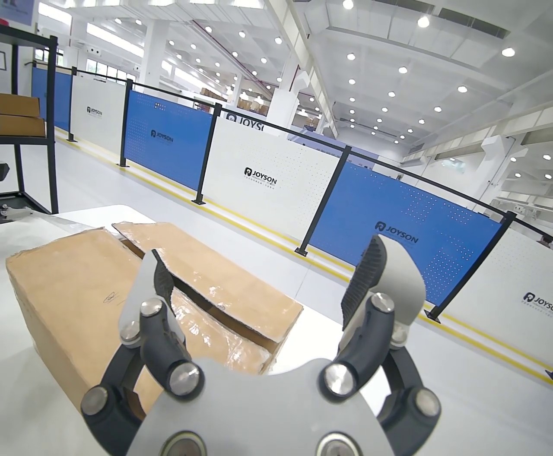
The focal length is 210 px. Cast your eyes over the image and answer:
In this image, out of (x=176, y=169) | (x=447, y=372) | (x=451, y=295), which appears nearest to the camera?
(x=447, y=372)

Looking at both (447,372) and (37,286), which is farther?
(447,372)

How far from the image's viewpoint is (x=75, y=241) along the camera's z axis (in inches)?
11.13

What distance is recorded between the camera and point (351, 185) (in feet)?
6.617

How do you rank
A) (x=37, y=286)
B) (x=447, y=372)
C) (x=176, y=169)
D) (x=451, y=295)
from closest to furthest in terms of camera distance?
1. (x=37, y=286)
2. (x=447, y=372)
3. (x=451, y=295)
4. (x=176, y=169)

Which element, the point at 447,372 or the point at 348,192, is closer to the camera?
the point at 447,372

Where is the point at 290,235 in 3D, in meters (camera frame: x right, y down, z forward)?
(0.241, 0.047, 2.401)

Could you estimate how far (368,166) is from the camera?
1960 millimetres

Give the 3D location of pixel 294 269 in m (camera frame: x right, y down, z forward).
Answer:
(0.233, 0.347, 1.962)

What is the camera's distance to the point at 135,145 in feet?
8.910

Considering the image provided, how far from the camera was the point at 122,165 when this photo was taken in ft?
9.229

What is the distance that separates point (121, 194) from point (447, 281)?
330.4 cm

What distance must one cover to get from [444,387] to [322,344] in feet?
4.707

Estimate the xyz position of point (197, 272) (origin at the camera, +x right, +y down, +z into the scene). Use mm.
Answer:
(-107, 60, 318)

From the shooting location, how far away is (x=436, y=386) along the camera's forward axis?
1.258m

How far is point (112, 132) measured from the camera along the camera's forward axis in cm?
275.0

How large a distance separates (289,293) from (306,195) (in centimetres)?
105.9

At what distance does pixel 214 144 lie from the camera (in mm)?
2416

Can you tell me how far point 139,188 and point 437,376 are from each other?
3198mm

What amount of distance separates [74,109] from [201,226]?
287.2 cm

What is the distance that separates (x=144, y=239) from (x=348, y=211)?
2.018m

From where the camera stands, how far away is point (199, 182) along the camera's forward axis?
8.546ft
